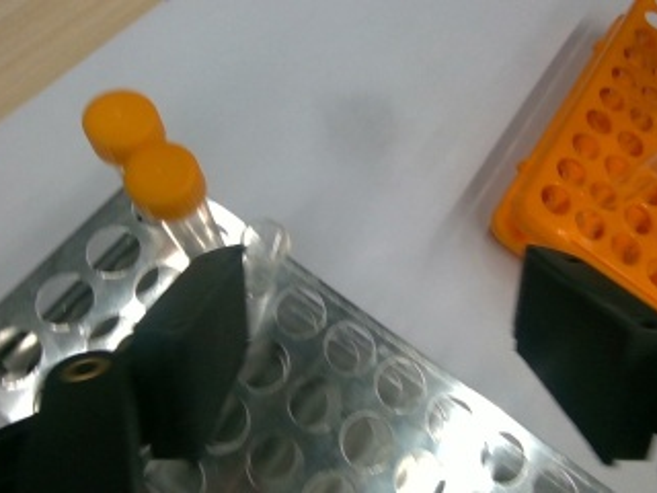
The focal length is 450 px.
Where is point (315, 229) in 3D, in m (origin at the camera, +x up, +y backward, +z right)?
(0.010, -0.263, -0.008)

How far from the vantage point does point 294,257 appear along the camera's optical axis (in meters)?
0.255

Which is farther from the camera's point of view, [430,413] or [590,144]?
[590,144]

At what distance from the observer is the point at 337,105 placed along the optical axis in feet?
0.965

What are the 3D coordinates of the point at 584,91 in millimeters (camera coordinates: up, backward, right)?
(95, -266, 157)

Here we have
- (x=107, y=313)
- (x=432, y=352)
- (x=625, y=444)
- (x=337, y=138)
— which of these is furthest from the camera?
(x=337, y=138)

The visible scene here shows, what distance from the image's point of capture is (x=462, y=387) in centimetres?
17.1

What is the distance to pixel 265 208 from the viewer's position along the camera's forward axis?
0.862 ft

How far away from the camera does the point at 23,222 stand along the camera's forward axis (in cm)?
24.0

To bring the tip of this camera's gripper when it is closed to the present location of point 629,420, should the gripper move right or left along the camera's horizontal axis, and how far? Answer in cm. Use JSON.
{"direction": "right", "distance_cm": 3.6}

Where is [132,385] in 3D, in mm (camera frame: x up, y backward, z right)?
(-20, -65, -28)

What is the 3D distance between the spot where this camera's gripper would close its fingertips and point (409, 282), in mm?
151

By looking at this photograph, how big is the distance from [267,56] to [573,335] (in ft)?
0.904

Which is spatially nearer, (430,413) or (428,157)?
(430,413)

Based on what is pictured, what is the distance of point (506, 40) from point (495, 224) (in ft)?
0.553

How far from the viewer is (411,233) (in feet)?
0.886

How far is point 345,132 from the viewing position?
0.288 meters

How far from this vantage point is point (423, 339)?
0.815 feet

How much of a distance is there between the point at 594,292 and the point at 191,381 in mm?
70

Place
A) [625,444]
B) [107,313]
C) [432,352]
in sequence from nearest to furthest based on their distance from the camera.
[625,444], [107,313], [432,352]

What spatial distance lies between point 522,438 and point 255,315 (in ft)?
0.366

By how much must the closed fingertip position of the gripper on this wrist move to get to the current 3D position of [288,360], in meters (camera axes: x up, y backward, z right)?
(-0.034, -0.051, -0.028)

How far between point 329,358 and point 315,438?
0.028 m

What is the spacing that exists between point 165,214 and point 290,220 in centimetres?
13.7

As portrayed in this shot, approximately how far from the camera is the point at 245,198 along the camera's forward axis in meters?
0.263

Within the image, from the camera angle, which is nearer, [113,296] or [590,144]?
[113,296]

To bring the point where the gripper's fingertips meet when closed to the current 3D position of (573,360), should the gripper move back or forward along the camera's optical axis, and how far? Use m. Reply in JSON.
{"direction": "back", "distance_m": 0.032}
